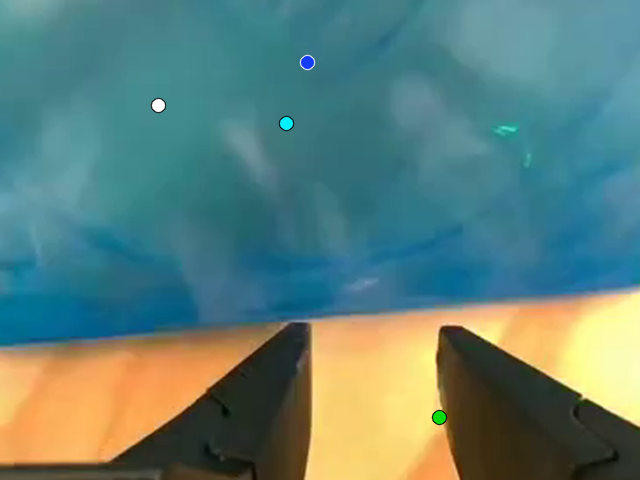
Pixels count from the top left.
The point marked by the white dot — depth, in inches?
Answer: 6.1
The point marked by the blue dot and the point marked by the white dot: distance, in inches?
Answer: 1.8
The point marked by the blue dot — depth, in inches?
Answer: 6.6
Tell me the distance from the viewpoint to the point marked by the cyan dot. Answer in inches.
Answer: 6.5
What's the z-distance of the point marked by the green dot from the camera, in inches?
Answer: 6.8
